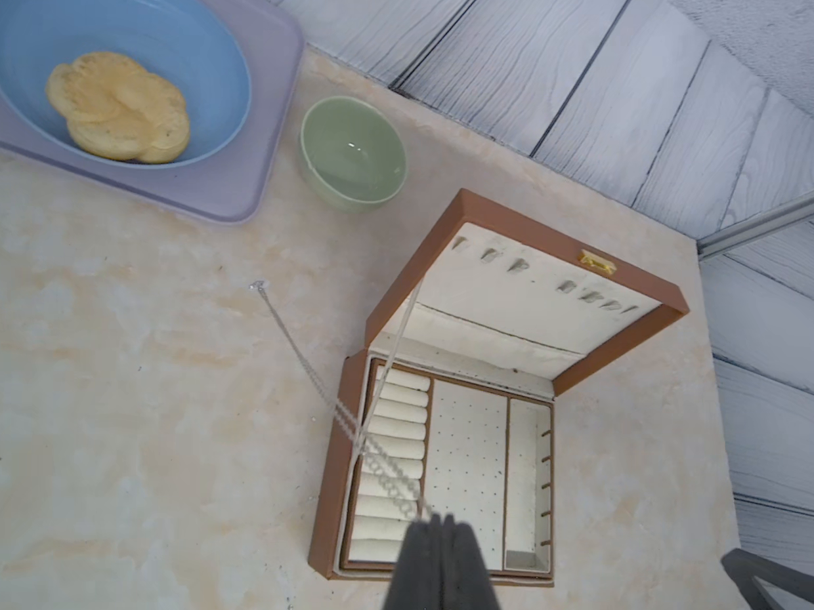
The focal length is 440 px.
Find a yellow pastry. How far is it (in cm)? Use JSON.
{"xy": [118, 107], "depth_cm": 36.7}
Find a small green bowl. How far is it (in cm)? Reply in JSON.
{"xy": [353, 153], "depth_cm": 48.9}
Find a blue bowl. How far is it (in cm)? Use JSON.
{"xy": [121, 5], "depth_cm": 41.5}
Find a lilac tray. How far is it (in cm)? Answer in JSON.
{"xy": [222, 194], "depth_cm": 42.3}
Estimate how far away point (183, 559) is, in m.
0.336
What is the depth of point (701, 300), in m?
0.784
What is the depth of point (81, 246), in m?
0.359
